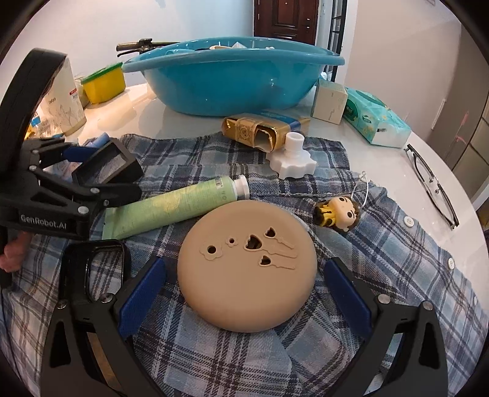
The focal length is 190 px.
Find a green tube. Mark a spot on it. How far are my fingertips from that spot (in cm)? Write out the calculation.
Where the fingertips would meet: pixel (245, 255), depth ≈ 12.9 cm
Green tube: pixel (171, 205), depth ≈ 12.2 cm
Ahead = object depth − fingertip depth = 12.2 − 12.9 = -0.7 cm
Right of the fingertips ≈ -5.0 cm
Down from the fingertips ≈ -3.6 cm
Distance = √(ahead² + right² + down²) = √((-0.7)² + (-5.0)² + (-3.6)²) = 6.2 cm
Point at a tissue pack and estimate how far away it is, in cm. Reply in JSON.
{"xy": [373, 122], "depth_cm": 18.3}
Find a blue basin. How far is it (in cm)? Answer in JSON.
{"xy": [232, 58], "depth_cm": 11.9}
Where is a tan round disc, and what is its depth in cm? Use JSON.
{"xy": [248, 275], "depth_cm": 9.4}
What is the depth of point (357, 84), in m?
0.97
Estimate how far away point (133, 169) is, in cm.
14.8
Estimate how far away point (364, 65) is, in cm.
83.1
